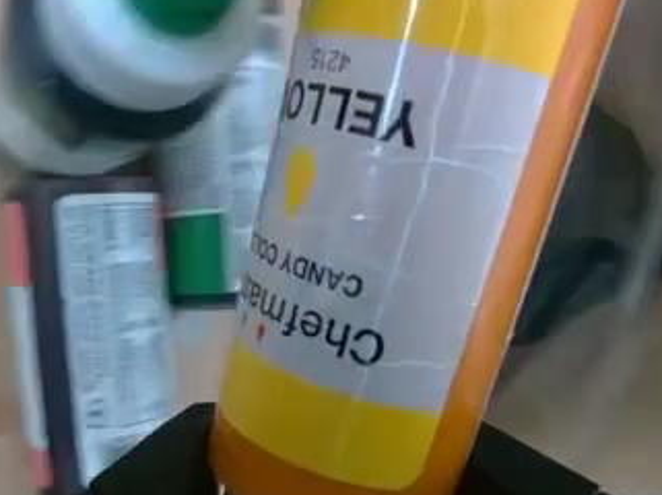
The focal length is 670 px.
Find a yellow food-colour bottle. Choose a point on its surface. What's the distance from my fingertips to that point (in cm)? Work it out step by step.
Where the fingertips would meet: pixel (319, 435), depth: about 11.0 cm
Yellow food-colour bottle: pixel (419, 209), depth: about 7.4 cm
Forward = object depth - fingertip depth = 7.4 - 11.0 = -3.6 cm
Right of the fingertips: about 0.8 cm
Down from the fingertips: about -3.1 cm
Straight-line distance = sqrt(forward^2 + right^2 + down^2) = sqrt((-3.6)^2 + 0.8^2 + (-3.1)^2) = 4.8 cm
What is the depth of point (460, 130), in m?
0.07
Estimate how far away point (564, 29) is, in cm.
7.1
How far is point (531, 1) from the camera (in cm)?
6.9
